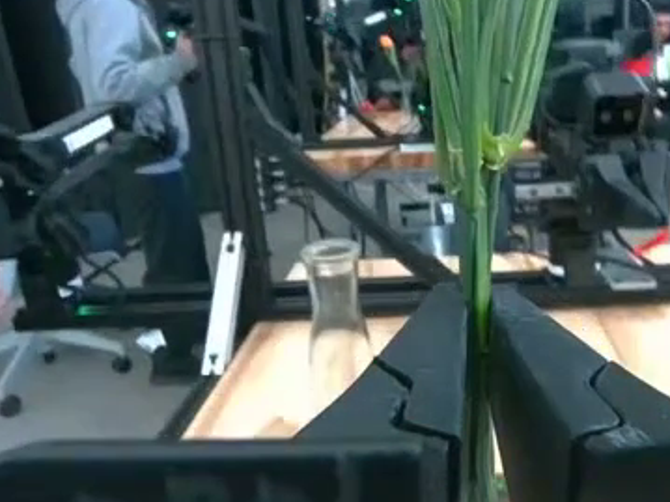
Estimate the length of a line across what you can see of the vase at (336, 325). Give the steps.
Physical size ≈ 4.1 cm
Endpoints: (312, 327), (364, 324)
Size in the image = √((364 − 312)² + (327 − 324)²) = 52 px
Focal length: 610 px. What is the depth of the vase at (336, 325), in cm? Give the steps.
Distance from the camera = focal length × physical size ÷ size in the image = 610 × 4.1 ÷ 52 = 48.1 cm
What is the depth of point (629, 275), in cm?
67.0
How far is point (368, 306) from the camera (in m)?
0.67
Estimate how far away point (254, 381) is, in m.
0.55
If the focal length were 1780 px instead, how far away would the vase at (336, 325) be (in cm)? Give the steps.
Distance from the camera = focal length × physical size ÷ size in the image = 1780 × 4.1 ÷ 52 = 140.3 cm
